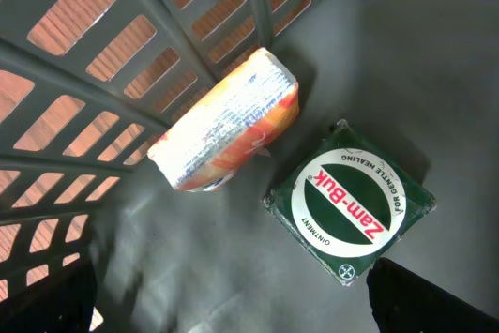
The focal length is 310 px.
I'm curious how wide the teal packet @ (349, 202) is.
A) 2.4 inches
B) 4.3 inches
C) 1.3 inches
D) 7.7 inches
A) 2.4 inches
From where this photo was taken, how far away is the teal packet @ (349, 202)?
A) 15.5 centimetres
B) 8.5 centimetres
A) 15.5 centimetres
